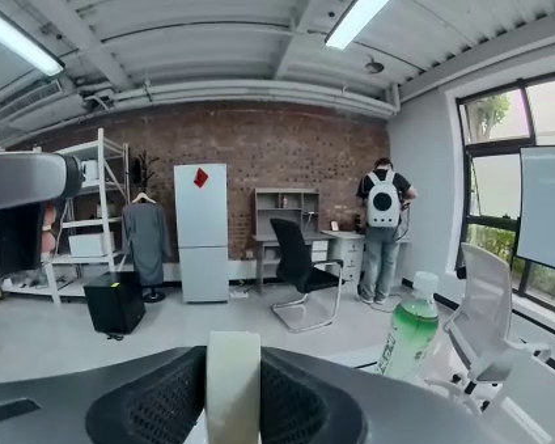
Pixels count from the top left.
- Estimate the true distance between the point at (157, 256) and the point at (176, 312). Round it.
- 2 ft
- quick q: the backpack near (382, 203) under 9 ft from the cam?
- yep
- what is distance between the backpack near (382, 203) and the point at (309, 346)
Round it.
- 5 ft
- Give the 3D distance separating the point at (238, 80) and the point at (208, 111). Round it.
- 2 ft
